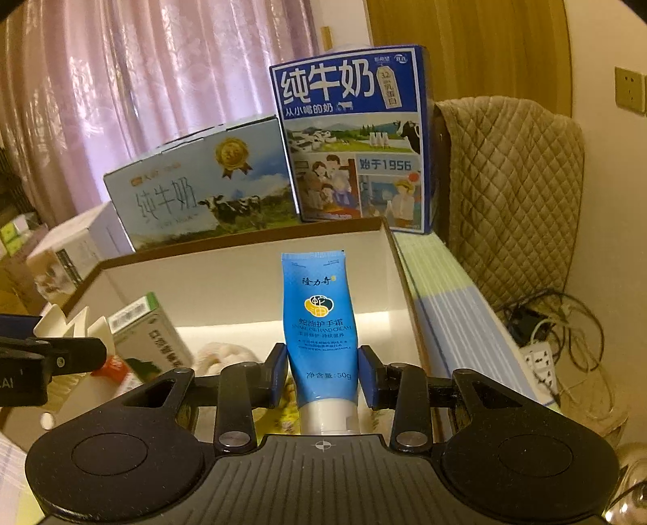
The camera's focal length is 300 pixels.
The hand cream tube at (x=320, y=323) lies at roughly 15.4 cm from the camera.
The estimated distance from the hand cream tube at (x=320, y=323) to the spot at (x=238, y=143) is 32.3 cm.
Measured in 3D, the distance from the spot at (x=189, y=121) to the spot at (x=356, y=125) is 110.3 cm.
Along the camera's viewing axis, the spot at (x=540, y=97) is 43.9 cm out.
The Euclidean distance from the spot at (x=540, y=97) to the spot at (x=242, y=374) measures 74.1 cm.
